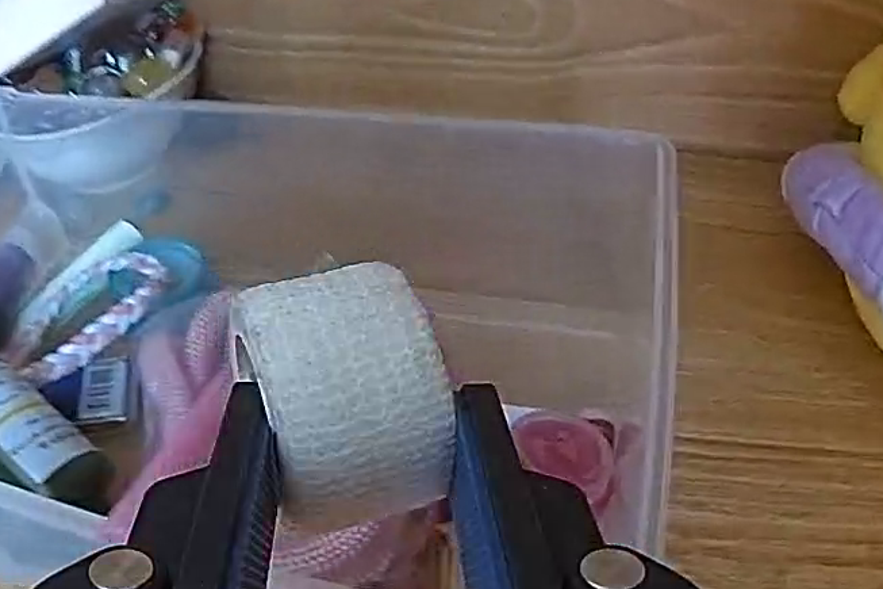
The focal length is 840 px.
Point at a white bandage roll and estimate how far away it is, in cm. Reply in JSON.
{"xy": [344, 356], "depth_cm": 11.5}
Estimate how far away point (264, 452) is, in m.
0.103
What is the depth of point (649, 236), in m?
0.228
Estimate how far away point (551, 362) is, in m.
0.272
